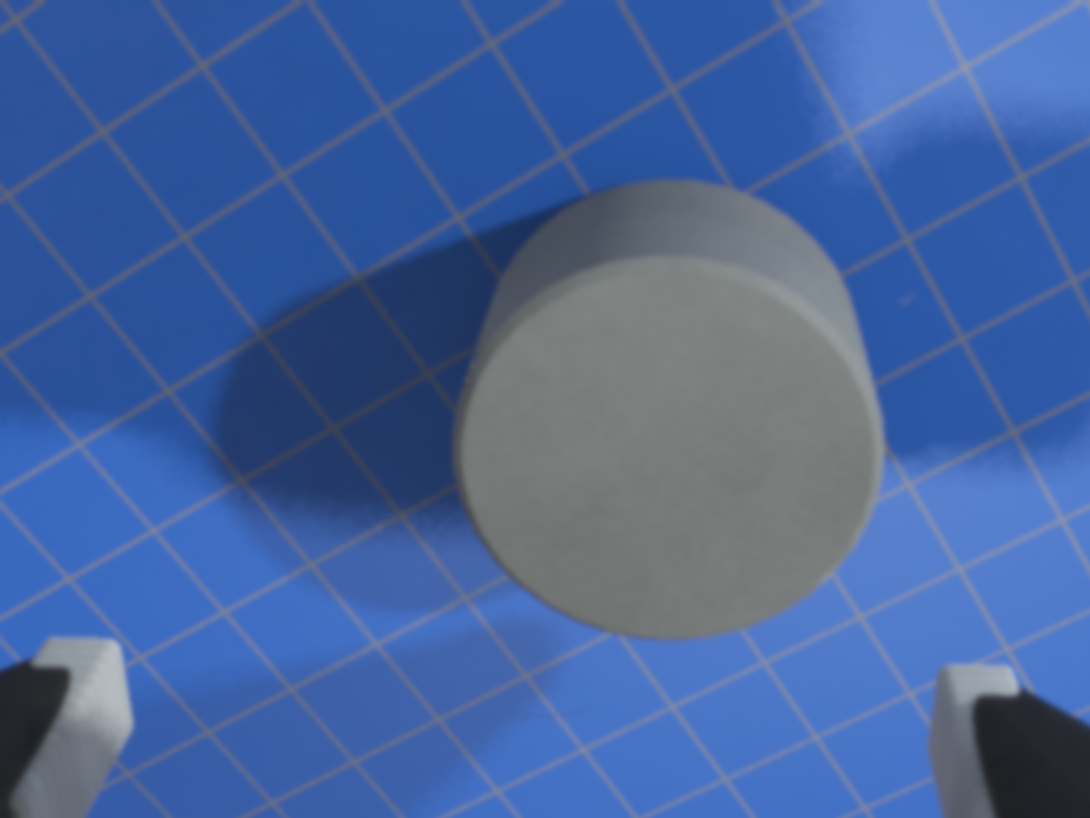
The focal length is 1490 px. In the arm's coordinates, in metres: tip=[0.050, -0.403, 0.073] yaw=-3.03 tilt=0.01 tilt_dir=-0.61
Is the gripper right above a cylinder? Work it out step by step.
Cylinder: pixel (670, 414)
Where the gripper would land: (562, 500)
Offset right in the image ~ 0.012 m
Offset up in the image ~ 0.023 m
Image right, in the arm's axes = (cos(yaw), sin(yaw)) = (cos(-3.03), sin(-3.03)) = (-0.994, -0.111)
Image up, in the arm's axes = (-sin(yaw), cos(yaw)) = (0.111, -0.994)
Move = offset right * image right + offset up * image up = 0.012 * (-0.994, -0.111) + 0.023 * (0.111, -0.994) = (-0.009, -0.024) m
Target = tip + move = (0.050, -0.403) + (-0.009, -0.024) = (0.041, -0.427) m
Distance to move = sqrt((-0.009)**2 + (-0.024)**2) = 0.026 m
Lined up (within 0.02 m)? 0.026 >= 0.02, so no
